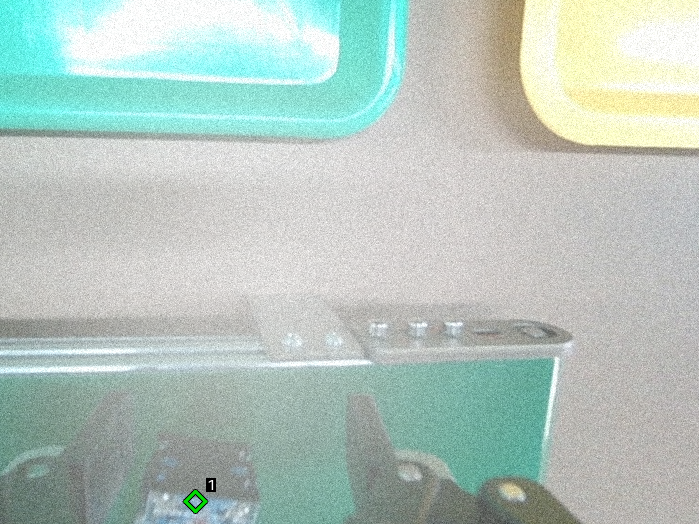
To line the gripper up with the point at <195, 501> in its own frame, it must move 19 millimeters down.
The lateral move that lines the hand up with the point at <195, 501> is 14 millimeters left.
